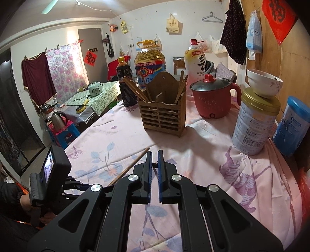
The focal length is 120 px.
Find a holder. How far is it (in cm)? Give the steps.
Position in the image: (163, 116)
Opposite edges: (154, 130), (156, 74)
Apparent size = √((156 - 154)² + (130 - 74)²) = 56 px
True size ≈ 19.2 cm
Distance = focal length · true size / apparent size = 120 · 19.2 / 56 = 41.1 cm
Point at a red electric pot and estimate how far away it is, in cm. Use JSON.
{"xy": [212, 99], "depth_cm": 37.6}
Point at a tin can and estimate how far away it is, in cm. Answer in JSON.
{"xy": [254, 124], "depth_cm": 23.3}
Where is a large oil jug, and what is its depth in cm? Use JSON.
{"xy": [150, 64], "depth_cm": 54.5}
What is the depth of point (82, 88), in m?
2.100
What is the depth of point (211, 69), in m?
1.030
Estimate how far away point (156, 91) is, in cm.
39.6
